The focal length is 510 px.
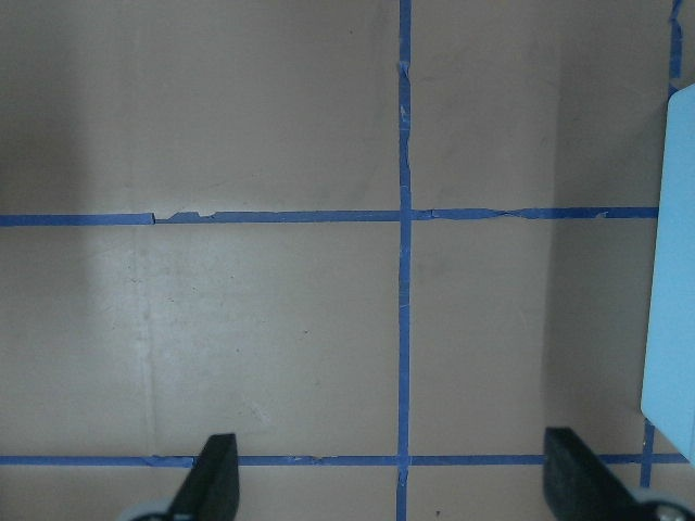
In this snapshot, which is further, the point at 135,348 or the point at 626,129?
the point at 135,348

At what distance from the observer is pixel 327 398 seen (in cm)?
48.8

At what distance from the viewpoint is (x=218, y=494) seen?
126mm

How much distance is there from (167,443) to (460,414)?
0.29m

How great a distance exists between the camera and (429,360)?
48.1 centimetres

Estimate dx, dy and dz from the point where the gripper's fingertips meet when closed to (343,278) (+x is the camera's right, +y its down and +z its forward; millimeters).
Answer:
(-17, -41, 311)

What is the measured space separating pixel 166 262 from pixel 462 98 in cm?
30.7

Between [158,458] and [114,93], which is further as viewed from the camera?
[158,458]

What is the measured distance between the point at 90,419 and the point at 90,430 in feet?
0.04

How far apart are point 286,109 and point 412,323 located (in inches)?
8.97

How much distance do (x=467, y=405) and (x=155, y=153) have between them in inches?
14.74

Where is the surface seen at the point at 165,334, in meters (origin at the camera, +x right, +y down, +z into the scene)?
(-0.175, 0.071, 0.481)

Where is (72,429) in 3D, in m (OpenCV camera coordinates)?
(-0.274, 0.167, 0.496)

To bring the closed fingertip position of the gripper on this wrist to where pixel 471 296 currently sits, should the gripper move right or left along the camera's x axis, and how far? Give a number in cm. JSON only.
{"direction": "right", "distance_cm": 10.2}

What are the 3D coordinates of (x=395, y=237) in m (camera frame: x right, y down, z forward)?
(0.042, -0.022, 0.464)

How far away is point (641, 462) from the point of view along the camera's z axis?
19.41 inches

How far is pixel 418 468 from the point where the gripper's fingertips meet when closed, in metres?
0.37

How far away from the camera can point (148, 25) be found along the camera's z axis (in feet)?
1.45

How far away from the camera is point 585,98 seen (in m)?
0.44

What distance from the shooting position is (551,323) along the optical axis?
0.47m

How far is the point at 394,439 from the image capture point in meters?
0.49

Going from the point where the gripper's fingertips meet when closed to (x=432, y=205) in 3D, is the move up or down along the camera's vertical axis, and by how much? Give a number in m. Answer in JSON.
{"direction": "up", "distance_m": 0.108}

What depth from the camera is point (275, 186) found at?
1.507 ft

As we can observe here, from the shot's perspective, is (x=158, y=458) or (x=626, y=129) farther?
(x=158, y=458)

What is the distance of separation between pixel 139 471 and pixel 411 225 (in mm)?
362
